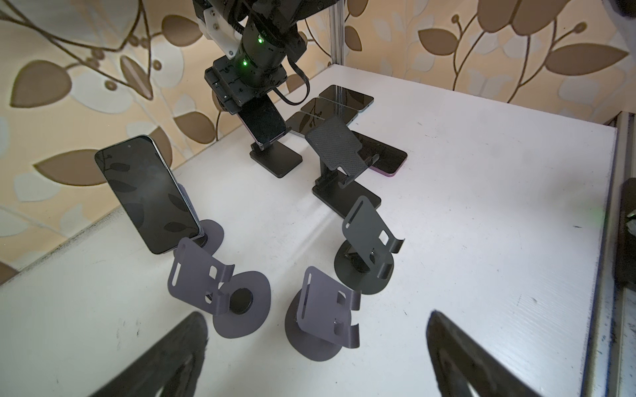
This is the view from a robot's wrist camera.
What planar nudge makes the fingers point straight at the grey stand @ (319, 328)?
You'd go 0.1 inches to the right and 4.6 inches down.
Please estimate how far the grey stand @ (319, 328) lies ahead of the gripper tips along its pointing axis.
Around 3.1 inches forward.
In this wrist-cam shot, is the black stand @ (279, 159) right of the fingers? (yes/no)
No.
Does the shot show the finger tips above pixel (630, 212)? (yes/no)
No.
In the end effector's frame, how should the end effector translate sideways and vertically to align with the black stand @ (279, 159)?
Aligning the claw with the black stand @ (279, 159) in gripper coordinates takes 3.1 inches to the left and 2.3 inches down.
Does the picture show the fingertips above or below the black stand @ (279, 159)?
In the picture, the fingertips are below the black stand @ (279, 159).
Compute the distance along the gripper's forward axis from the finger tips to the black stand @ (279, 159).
Looks like 16.1 inches.
